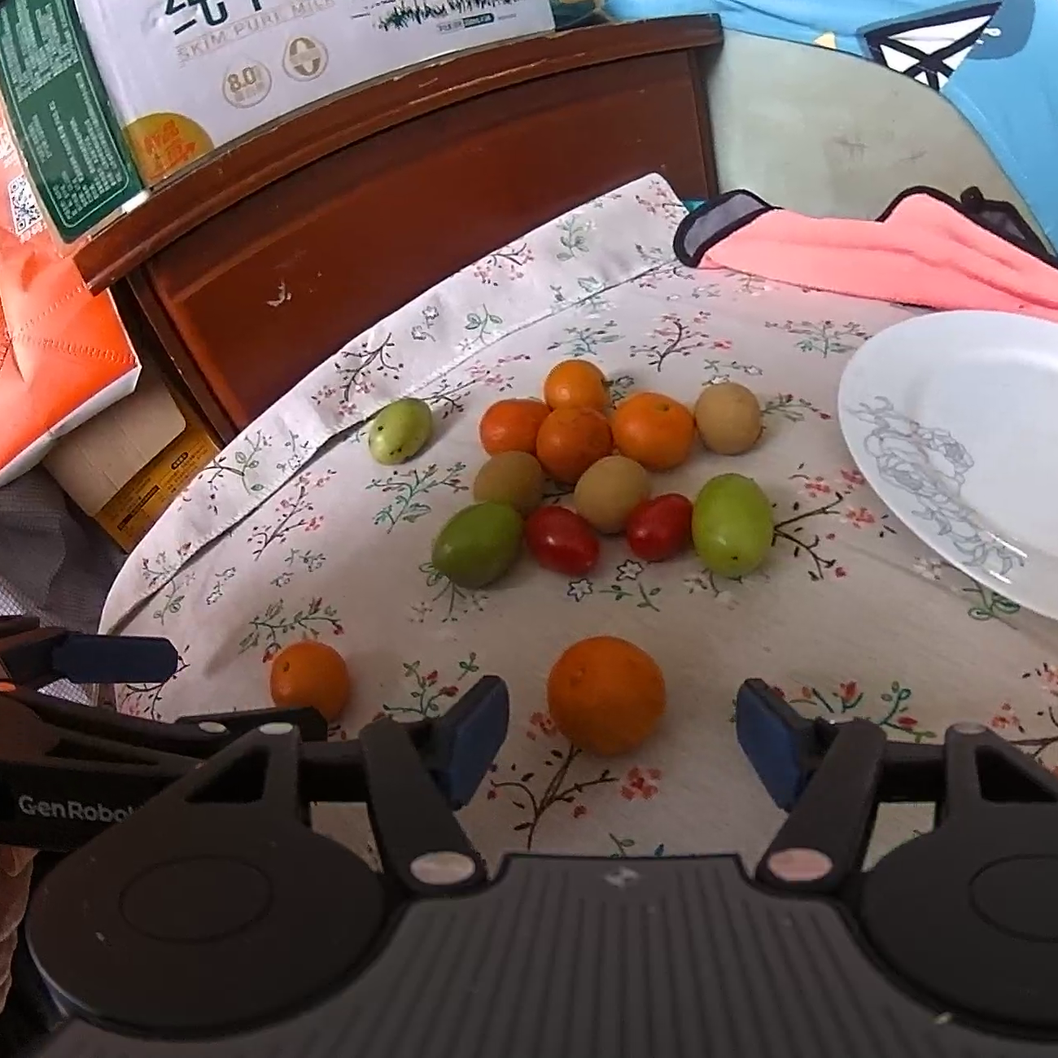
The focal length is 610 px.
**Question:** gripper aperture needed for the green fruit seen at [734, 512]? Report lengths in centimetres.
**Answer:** Best guess: 2.7 cm.

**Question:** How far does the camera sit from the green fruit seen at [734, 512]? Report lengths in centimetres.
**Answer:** It's roughly 19.2 cm from the lens.

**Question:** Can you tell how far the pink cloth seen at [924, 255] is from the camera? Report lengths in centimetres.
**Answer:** Estimated at 29.5 cm.

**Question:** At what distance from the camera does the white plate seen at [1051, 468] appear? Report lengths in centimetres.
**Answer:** It's 20.2 cm away.

